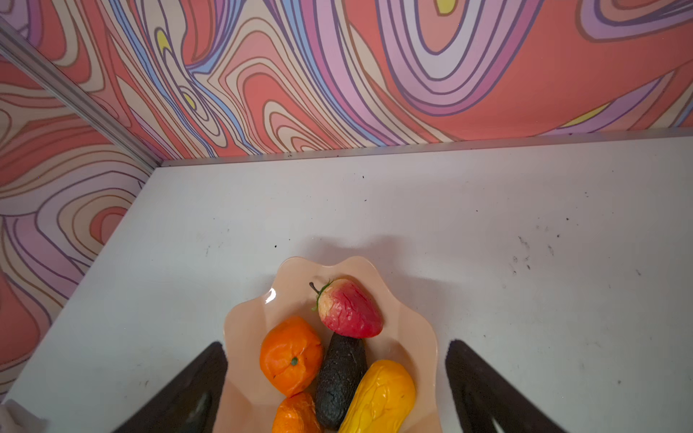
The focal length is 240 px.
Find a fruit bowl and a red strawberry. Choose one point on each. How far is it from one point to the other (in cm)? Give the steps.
Fruit bowl: at (405, 343), depth ~ 25.6 cm
Red strawberry: at (350, 313), depth ~ 25.4 cm
Offset across the image ~ 6.6 cm
Depth offset = 25.6 - 25.4 = 0.2 cm
Straight-line distance = sqrt(offset across the image**2 + depth offset**2) = sqrt(6.6**2 + 0.2**2) = 6.6 cm
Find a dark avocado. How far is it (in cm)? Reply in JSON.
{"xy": [345, 367], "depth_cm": 25.0}
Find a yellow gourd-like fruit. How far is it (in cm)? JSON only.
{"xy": [383, 400], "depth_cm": 21.6}
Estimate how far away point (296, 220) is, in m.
0.432
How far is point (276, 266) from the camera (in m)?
0.395
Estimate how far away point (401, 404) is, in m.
0.216
